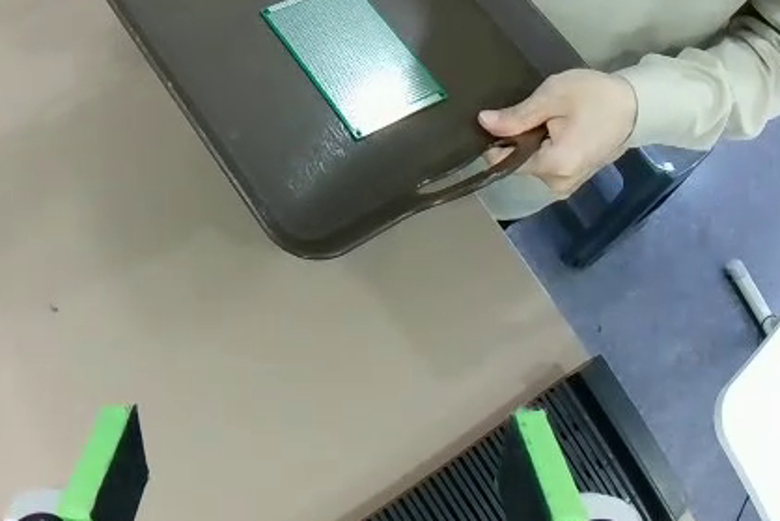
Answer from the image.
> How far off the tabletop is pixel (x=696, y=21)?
24.5 centimeters
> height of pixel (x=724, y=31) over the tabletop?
23.2 centimeters
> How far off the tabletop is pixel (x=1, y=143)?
0.0 centimeters
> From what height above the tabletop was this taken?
57.1 centimeters
